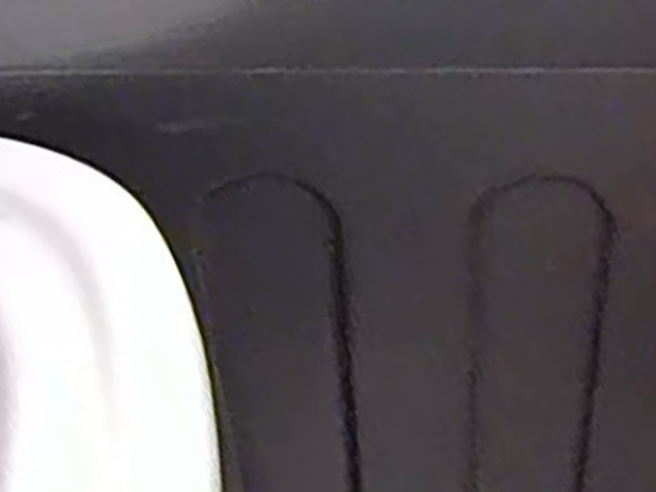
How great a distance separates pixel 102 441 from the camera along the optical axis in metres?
0.349

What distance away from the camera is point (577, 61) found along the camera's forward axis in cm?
37.4

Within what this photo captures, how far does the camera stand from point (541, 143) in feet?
1.311

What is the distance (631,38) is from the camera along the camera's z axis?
0.367 m

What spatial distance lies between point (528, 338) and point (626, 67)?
0.135 m

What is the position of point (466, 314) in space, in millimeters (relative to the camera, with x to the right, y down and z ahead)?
(55, 27, 466)

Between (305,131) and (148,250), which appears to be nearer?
(148,250)

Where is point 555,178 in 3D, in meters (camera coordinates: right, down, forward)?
(0.080, -0.023, 0.410)

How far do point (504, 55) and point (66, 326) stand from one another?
15.9cm

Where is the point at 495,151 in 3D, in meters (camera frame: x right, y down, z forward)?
(0.058, -0.032, 0.404)

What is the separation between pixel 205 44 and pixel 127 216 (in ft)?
0.232

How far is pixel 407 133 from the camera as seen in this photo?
40.0 cm

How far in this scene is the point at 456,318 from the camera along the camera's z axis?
1.532ft

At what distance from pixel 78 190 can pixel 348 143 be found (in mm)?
99

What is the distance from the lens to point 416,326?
471 mm

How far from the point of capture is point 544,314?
460 mm

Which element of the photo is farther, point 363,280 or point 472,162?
point 363,280

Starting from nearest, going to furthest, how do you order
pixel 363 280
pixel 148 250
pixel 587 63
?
pixel 148 250, pixel 587 63, pixel 363 280

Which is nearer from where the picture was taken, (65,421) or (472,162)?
(65,421)

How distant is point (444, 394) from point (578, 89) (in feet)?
0.540

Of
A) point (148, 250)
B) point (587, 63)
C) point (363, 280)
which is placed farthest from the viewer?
point (363, 280)

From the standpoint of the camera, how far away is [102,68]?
0.393 metres

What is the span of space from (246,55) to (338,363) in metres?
0.154
